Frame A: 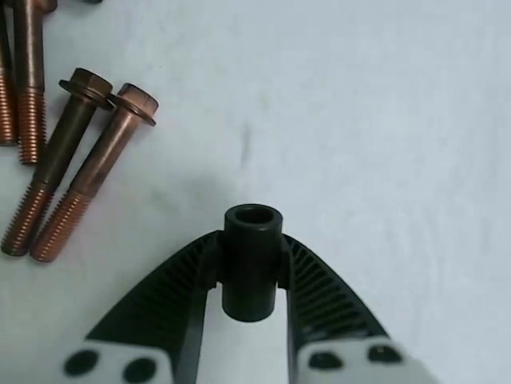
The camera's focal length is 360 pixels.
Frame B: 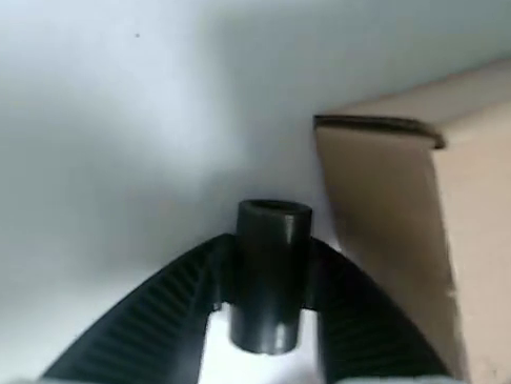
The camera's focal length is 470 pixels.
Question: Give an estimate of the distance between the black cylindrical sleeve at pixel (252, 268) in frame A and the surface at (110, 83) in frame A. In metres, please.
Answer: Around 0.087 metres.

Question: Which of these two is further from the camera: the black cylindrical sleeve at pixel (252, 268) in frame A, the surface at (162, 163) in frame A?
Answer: I'd go with the surface at (162, 163) in frame A.

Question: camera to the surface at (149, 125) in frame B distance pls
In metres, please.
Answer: The camera is 0.139 metres from the surface at (149, 125) in frame B.

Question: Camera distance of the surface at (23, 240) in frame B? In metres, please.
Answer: Estimated at 0.139 metres.

